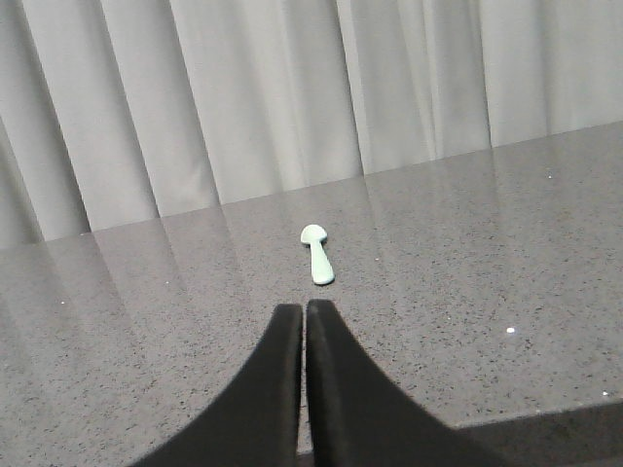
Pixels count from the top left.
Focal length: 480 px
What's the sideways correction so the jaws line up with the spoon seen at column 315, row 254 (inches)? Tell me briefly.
Roughly 1.0in right for the spoon seen at column 315, row 254.
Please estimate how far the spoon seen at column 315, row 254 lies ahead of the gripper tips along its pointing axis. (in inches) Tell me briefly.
Around 15.1in to go.
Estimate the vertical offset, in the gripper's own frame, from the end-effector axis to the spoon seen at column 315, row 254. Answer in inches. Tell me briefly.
Move the gripper 6.7in down.
